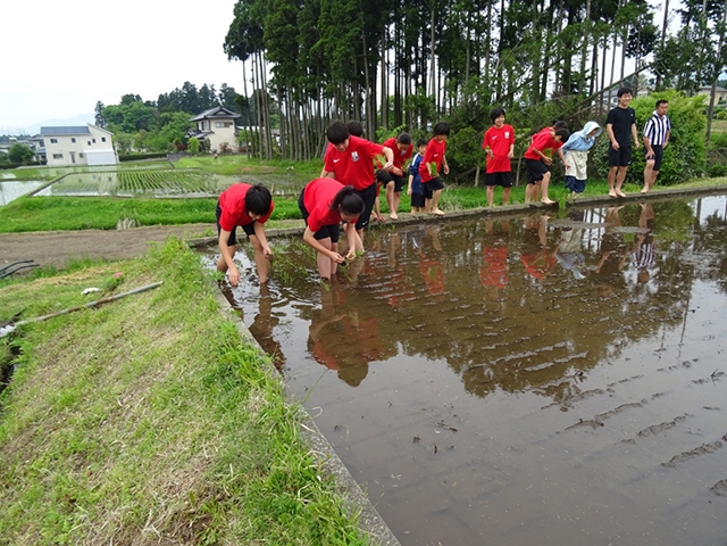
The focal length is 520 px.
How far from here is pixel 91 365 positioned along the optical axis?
426cm

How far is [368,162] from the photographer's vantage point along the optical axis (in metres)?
6.07

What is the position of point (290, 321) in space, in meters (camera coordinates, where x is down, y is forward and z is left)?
(0.41, 4.33, 0.62)

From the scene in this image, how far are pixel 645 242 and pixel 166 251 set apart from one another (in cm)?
580

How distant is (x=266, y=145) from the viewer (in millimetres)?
41906

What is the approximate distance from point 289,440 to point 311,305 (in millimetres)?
2343

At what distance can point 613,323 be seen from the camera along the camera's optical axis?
387cm

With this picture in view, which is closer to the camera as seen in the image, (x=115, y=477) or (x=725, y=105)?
(x=115, y=477)

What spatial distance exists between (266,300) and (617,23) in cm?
1233

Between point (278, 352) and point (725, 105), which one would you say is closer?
point (278, 352)

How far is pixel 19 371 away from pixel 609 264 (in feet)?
19.6

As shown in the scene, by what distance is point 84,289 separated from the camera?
615 cm

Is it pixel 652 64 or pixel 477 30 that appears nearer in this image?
pixel 652 64

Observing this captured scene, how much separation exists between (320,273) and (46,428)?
9.09ft

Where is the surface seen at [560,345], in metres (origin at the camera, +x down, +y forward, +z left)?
(0.50, 3.55, -1.36)

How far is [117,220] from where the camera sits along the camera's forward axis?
414 inches

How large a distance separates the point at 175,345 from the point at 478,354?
2.21m

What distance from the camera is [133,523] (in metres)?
2.33

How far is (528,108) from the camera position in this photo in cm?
1145

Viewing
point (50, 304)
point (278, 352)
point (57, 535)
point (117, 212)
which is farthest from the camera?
point (117, 212)

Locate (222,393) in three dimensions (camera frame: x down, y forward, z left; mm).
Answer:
(697, 2998, 823)

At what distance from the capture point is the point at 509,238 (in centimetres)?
685

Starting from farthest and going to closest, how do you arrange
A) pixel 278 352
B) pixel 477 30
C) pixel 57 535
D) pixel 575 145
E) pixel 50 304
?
pixel 477 30, pixel 575 145, pixel 50 304, pixel 278 352, pixel 57 535
